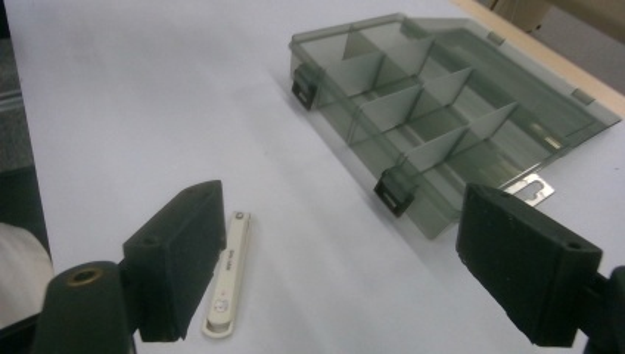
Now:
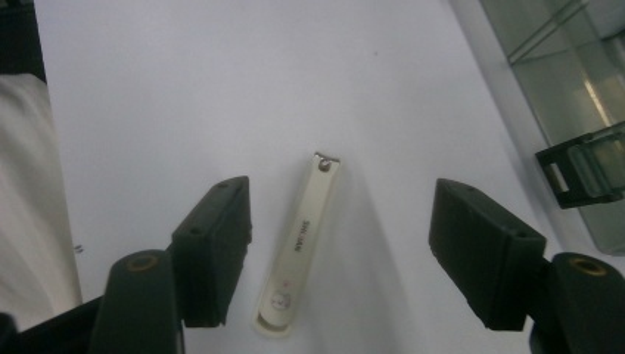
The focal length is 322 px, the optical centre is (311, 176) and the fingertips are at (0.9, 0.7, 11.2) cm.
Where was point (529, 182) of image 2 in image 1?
[377, 208]
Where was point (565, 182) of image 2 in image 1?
[392, 201]
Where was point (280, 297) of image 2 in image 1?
[220, 303]
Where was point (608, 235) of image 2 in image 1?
[429, 226]
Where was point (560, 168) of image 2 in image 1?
[388, 194]
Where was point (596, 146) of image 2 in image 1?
[393, 175]
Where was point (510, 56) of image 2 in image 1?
[347, 142]
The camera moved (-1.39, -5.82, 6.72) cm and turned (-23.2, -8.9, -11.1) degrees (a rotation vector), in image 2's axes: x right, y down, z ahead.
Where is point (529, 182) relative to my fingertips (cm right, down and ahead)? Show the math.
Same point in image 1: (377, 208)
Lens distortion: small
Without the rotation = (377, 208) rotated by (23.2, 8.9, 11.1) degrees = (440, 92)
Parallax in y = 92 - 182 = -90 px
Pixels from centre = 92 - 176 = -84 px
Depth = (focal length · move down - pixels from centre · move ahead) / parallax = (322 · (-5.82) - (-84) · 6.72) / (-90) = (-1874.04 - (-564.48)) / (-90) = -1309.56 / (-90) = 14.6 cm
Right of the camera = (x - centre x) · depth / focal length = (529 - 311) · 14.6 / 322 = 9.9 cm
Down from the camera = (y - centre y) · depth / focal length = (182 - 176) · 14.6 / 322 = 0.3 cm
Offset = (right, down, depth) - fingertips = (9.9, 0.3, 14.6) - (0.9, 0.7, 11.2) = (9.0, -0.4, 3.4) cm
Between the fingers? no
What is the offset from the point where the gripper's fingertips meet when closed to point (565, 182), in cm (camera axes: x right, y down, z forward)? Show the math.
Same point in image 1: (392, 201)
Lens distortion: small
Without the rotation = (392, 201) rotated by (23.2, 8.9, 11.1) degrees = (459, 87)
Parallax in x = 459 - 565 = -106 px
Pixels from centre = 459 - 311 = 148 px
Depth = (focal length · move right - pixels from centre · move ahead) / parallax = (322 · (-1.39) - 148 · 6.72) / (-106) = (-447.58 - 994.56) / (-106) = -1442.14 / (-106) = 13.6 cm
Right of the camera = (x - centre x) · depth / focal length = (565 - 311) · 13.6 / 322 = 10.7 cm
Down from the camera = (y - centre y) · depth / focal length = (182 - 176) · 13.6 / 322 = 0.3 cm
Offset = (right, down, depth) - fingertips = (10.7, 0.3, 13.6) - (0.9, 0.7, 11.2) = (9.8, -0.4, 2.4) cm
Between the fingers? no
